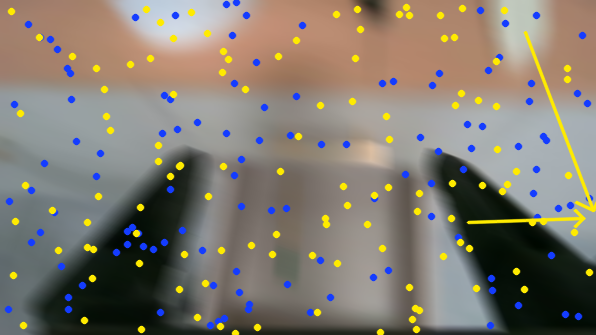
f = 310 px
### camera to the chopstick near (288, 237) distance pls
0.621 m, roughly.

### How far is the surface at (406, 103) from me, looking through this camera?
0.269 m.

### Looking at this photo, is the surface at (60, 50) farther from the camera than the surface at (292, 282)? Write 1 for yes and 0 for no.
0

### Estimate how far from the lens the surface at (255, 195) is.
0.640 m.

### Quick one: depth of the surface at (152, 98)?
About 0.295 m.

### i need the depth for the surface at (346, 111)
I'd say 0.289 m.

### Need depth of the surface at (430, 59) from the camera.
Estimated at 0.272 m.

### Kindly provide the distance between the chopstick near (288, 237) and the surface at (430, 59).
Close to 0.445 m.

